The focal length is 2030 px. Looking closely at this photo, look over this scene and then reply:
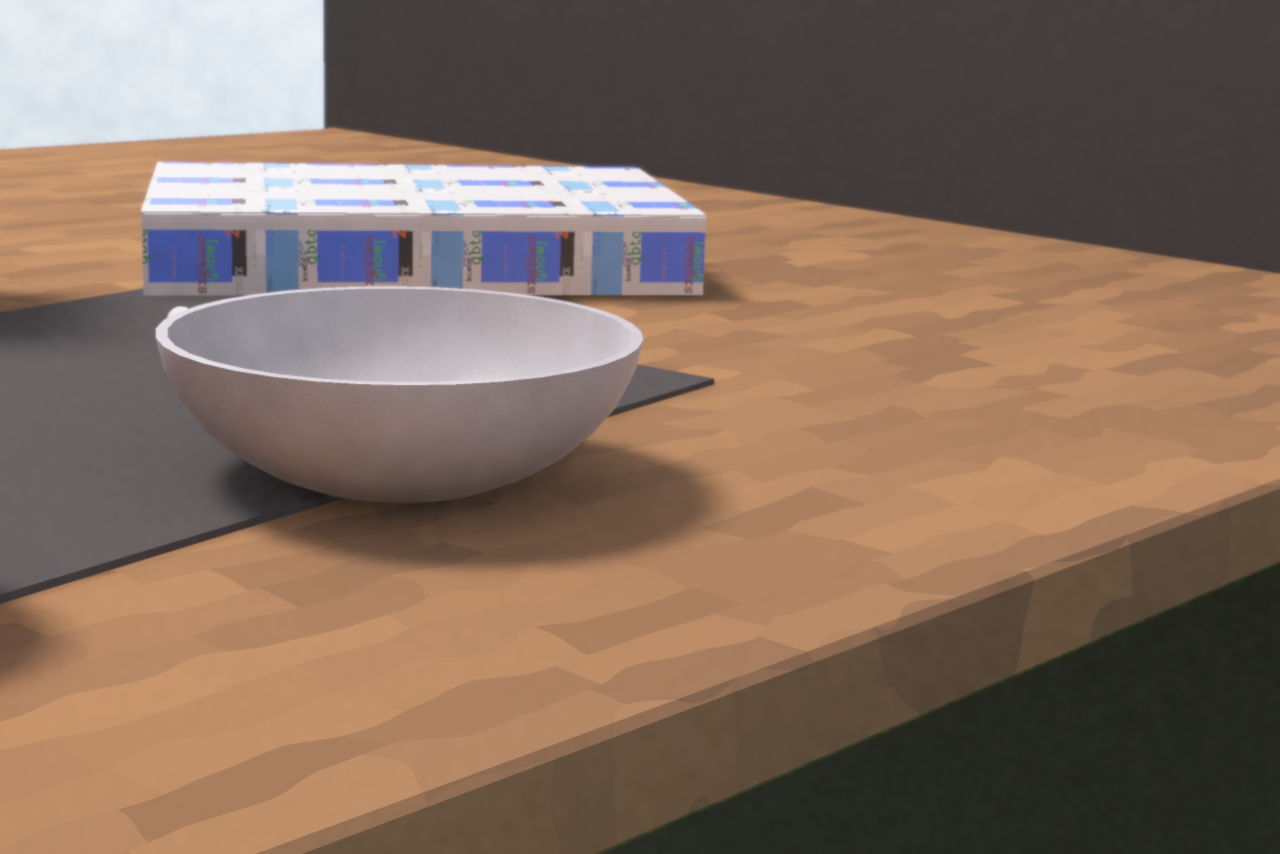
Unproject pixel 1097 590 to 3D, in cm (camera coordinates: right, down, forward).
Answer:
(12.0, 4.3, 53.3)

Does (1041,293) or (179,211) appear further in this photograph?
(1041,293)

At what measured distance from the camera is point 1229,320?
84.9cm

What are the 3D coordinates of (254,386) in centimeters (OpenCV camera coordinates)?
(-9.6, -1.0, 50.3)

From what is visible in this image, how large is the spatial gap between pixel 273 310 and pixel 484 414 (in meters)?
0.125

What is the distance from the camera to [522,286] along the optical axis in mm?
837

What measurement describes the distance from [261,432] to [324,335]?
0.105 m

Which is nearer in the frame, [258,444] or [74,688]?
[74,688]

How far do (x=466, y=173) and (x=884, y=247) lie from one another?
21.4cm

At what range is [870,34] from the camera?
1.117 meters

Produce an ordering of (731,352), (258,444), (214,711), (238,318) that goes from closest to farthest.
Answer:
(214,711) → (258,444) → (238,318) → (731,352)

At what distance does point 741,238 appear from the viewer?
3.350 ft

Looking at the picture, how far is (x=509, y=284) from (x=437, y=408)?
34.1 cm

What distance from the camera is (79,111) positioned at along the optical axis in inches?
107.98

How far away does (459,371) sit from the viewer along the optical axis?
615 millimetres

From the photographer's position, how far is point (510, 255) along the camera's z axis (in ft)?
2.733

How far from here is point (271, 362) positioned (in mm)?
598
